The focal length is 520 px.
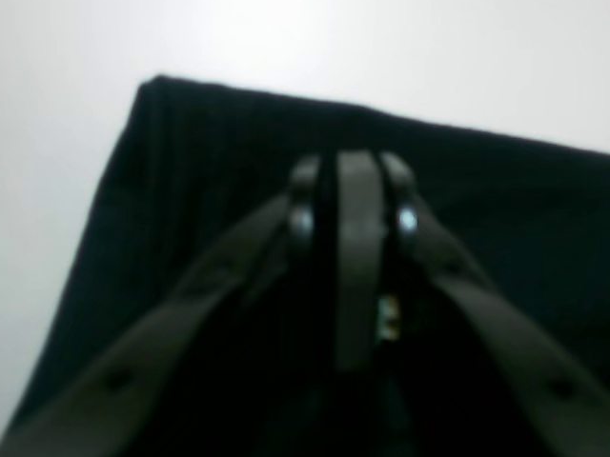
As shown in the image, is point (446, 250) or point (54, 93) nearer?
point (446, 250)

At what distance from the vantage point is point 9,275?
138 mm

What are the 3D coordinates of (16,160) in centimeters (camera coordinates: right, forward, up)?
(-7.5, 14.0, 1.8)

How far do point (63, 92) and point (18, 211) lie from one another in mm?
34

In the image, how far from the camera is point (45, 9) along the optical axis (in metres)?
0.14

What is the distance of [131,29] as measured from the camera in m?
0.15

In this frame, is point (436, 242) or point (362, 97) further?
point (362, 97)

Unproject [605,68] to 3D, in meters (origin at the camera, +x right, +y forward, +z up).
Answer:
(0.099, 0.163, 0.053)

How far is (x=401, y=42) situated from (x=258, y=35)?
0.141ft

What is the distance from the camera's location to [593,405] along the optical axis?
2.34 inches

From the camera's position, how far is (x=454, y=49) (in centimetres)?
15.7

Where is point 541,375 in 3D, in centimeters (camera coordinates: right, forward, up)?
(3.0, 6.4, -1.9)

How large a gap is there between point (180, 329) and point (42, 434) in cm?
2.1

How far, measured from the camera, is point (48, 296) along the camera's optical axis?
0.454 feet

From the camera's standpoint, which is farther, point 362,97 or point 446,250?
point 362,97

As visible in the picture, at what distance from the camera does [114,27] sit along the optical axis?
0.477 feet

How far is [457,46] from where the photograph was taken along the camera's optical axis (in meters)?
0.16

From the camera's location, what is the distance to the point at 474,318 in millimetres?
74
